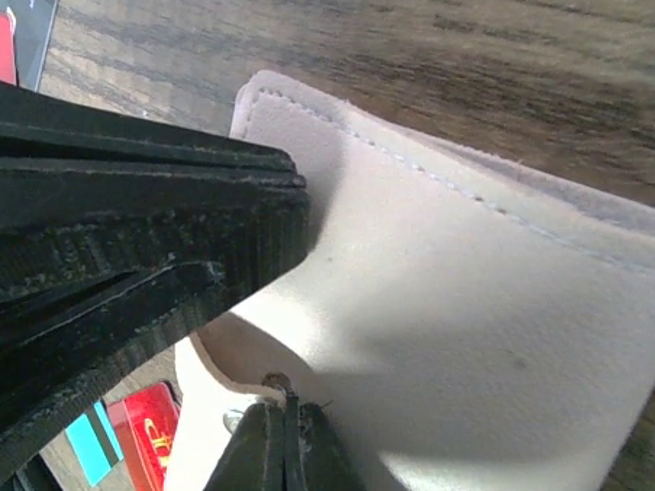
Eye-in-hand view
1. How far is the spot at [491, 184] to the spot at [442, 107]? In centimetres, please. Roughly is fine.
Roughly 2 centimeters
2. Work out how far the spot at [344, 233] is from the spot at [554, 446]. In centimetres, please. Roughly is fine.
Roughly 4 centimeters
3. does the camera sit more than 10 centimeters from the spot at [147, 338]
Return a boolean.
False
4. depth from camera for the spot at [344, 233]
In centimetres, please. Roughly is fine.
Roughly 8 centimeters
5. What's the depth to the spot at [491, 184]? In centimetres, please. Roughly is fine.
Roughly 7 centimeters
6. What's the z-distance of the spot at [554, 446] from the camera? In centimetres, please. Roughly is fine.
Roughly 7 centimeters
